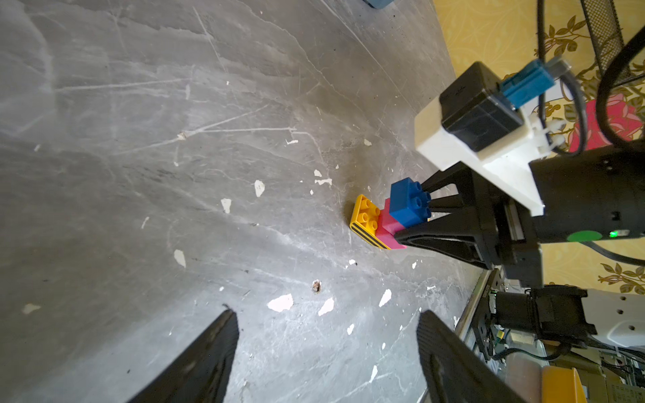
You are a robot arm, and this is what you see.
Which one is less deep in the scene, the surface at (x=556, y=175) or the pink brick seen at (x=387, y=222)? The surface at (x=556, y=175).
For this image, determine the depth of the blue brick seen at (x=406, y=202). 19.2 centimetres.
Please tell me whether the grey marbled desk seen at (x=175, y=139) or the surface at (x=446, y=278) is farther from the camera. The surface at (x=446, y=278).
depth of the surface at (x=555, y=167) 15.3 centimetres.
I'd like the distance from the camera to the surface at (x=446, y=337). 7.7 centimetres.
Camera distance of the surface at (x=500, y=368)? 42.9 centimetres.
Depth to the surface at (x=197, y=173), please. 15.7 centimetres.
